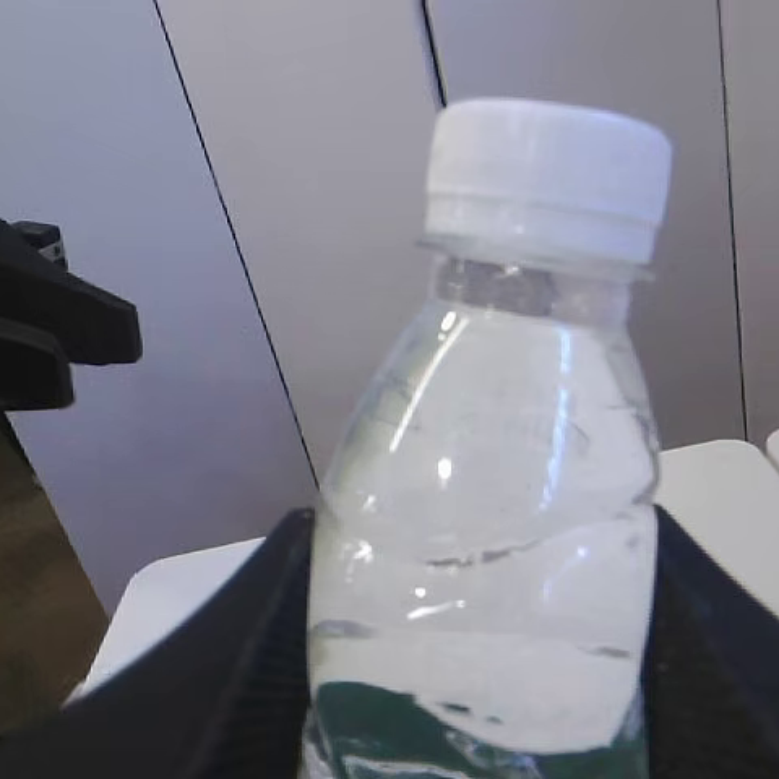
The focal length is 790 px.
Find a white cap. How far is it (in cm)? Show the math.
Pixel: (541, 179)
Edge pixels: (537, 256), (558, 105)
Size in pixels = sqrt((558 - 537)^2 + (256 - 105)^2) = 152 px
Real size: about 1.8 cm
Distance from the camera = focal length * real size / size in pixels = 790 * 1.8 / 152 = 9.4 cm
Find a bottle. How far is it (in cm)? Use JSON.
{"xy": [482, 559], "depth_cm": 9.4}
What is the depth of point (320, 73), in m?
1.18
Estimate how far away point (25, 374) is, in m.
0.24
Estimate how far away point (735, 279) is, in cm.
135.6
